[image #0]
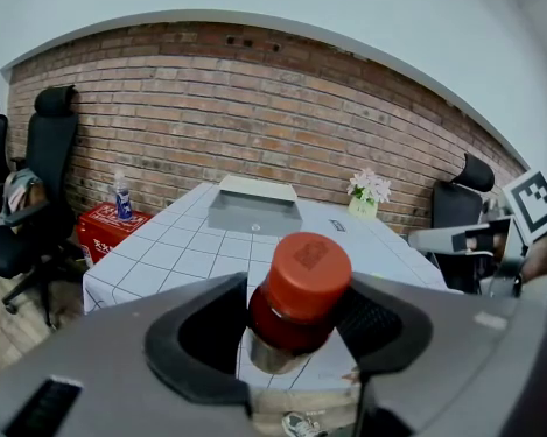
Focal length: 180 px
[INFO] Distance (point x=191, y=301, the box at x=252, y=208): 49.9 cm.
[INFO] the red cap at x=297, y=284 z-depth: 7.3 cm.
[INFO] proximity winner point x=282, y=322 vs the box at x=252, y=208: Point x=282, y=322.
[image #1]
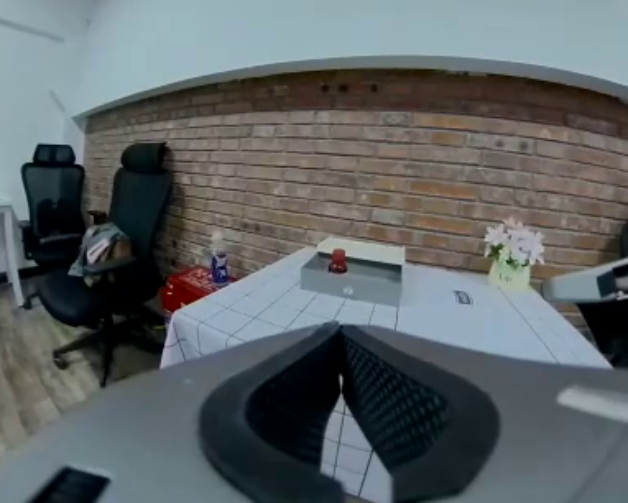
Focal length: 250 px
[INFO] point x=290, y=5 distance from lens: 64.3 cm.
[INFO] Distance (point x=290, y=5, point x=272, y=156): 60.7 cm.
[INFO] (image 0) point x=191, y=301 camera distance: 7.4 cm.
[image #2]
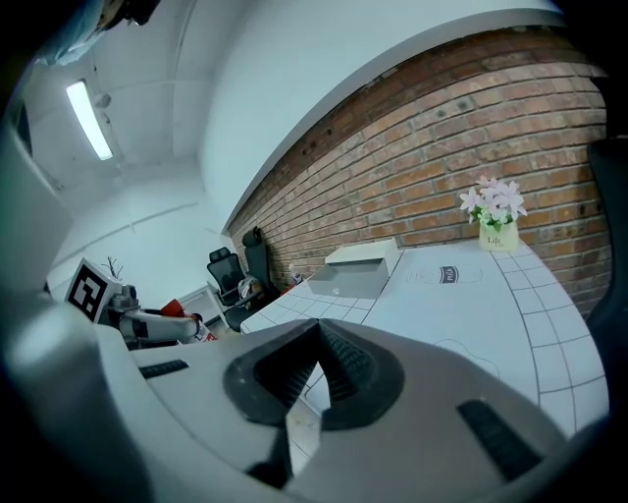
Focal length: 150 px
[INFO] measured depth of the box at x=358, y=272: 51.7 cm.
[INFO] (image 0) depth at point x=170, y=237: 36.8 cm.
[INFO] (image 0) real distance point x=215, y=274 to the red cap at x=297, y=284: 27.1 cm.
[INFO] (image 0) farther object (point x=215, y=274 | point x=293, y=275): Point x=215, y=274.
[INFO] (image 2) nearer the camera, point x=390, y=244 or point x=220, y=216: Point x=390, y=244.
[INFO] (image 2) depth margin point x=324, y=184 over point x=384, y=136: 28.0 cm.
